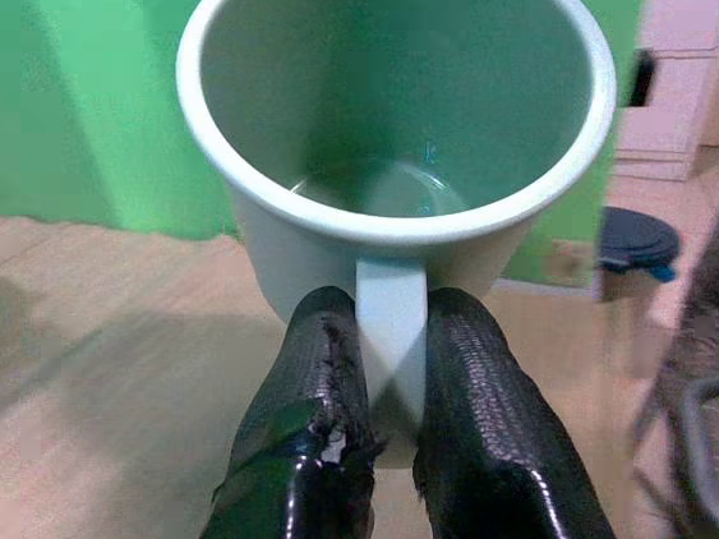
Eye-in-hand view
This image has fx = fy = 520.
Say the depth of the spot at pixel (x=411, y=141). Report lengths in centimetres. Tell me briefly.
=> The spot at pixel (x=411, y=141) sits 16.6 centimetres from the camera.
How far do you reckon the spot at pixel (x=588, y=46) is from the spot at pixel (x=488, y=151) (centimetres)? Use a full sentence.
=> The spot at pixel (x=588, y=46) and the spot at pixel (x=488, y=151) sit about 5.0 centimetres from each other.
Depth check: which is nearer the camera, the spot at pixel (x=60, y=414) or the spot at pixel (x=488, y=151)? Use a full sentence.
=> Comparing how far the spot at pixel (x=60, y=414) and the spot at pixel (x=488, y=151) are from the camera, the nearer is the spot at pixel (x=488, y=151).
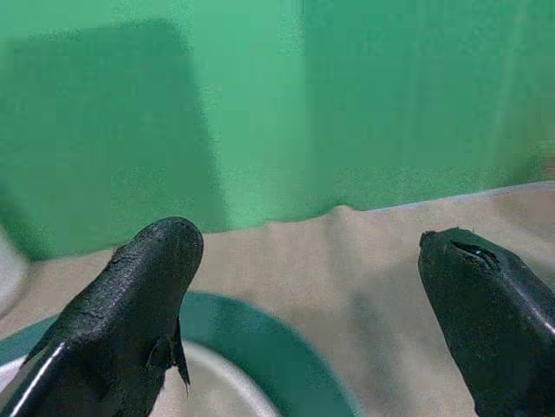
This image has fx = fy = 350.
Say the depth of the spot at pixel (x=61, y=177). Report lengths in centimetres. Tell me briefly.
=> The spot at pixel (x=61, y=177) sits 28.0 centimetres from the camera.
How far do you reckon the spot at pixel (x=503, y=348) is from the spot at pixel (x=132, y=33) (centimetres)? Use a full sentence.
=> The spot at pixel (x=503, y=348) and the spot at pixel (x=132, y=33) sit about 26.4 centimetres from each other.
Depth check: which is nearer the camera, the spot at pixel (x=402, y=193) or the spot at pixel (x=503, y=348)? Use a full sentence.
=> Comparing how far the spot at pixel (x=402, y=193) and the spot at pixel (x=503, y=348) are from the camera, the nearer is the spot at pixel (x=503, y=348).
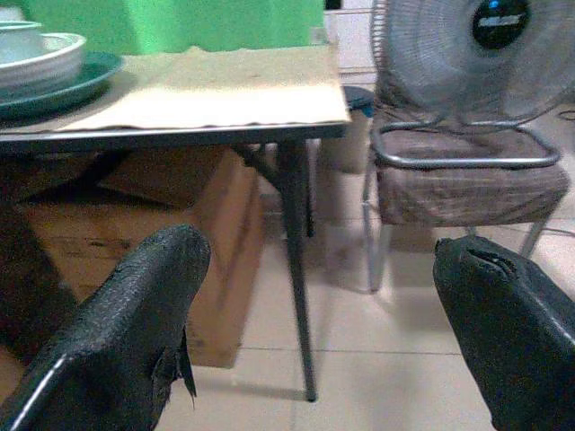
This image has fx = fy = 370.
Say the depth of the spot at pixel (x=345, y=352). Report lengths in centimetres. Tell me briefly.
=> The spot at pixel (x=345, y=352) sits 88.2 centimetres from the camera.
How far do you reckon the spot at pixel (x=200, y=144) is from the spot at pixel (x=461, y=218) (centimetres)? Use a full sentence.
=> The spot at pixel (x=200, y=144) and the spot at pixel (x=461, y=218) sit about 64.0 centimetres from each other.
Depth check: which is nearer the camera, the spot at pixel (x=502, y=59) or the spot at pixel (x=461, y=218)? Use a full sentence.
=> Comparing how far the spot at pixel (x=502, y=59) and the spot at pixel (x=461, y=218) are from the camera, the nearer is the spot at pixel (x=502, y=59).
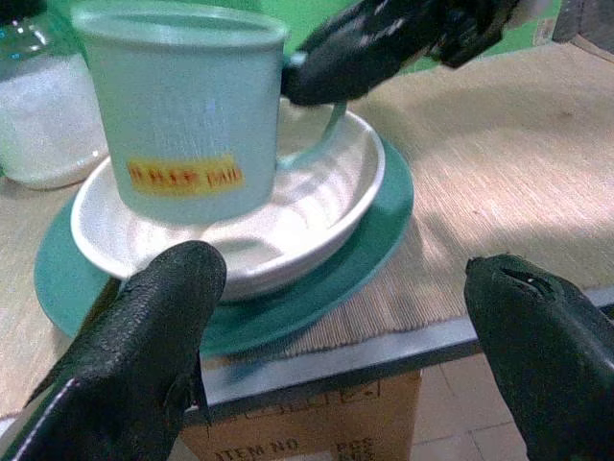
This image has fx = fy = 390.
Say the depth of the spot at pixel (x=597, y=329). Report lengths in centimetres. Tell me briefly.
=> The spot at pixel (x=597, y=329) sits 6.3 centimetres from the camera.
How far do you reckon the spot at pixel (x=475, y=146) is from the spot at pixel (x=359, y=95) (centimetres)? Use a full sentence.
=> The spot at pixel (x=475, y=146) and the spot at pixel (x=359, y=95) sit about 18.5 centimetres from each other.
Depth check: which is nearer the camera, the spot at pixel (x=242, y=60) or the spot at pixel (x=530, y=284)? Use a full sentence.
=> Comparing how far the spot at pixel (x=242, y=60) and the spot at pixel (x=530, y=284) are from the camera, the nearer is the spot at pixel (x=530, y=284).
